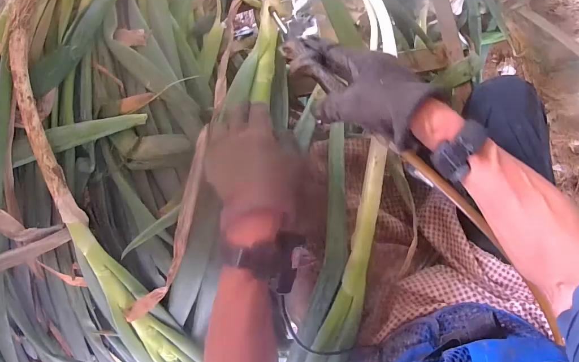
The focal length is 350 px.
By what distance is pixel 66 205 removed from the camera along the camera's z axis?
1.027 ft

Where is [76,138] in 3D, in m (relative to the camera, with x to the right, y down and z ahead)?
(-0.243, -0.042, 0.338)

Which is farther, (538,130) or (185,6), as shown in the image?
(185,6)

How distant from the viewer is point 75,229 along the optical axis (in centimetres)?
32.2

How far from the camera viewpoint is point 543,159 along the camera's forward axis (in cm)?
35.6

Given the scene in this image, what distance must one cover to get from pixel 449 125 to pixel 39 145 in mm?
404

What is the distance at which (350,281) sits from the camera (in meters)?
0.40

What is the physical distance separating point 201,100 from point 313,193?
17.9cm

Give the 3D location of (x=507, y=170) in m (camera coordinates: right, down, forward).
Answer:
(0.184, -0.005, 0.252)

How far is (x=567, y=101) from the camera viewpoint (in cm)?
50.9

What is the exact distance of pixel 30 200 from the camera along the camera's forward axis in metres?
0.33

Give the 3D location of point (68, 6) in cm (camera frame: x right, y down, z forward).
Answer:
(-27.4, -20.0, 31.7)

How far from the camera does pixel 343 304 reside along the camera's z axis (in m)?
0.41

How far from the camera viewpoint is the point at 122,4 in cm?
38.2

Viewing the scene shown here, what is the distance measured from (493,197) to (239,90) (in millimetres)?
325

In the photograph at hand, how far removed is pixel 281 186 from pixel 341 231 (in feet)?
0.34

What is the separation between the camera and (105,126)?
1.148ft

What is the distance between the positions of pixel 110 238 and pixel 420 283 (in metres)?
0.39

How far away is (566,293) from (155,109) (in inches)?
18.20
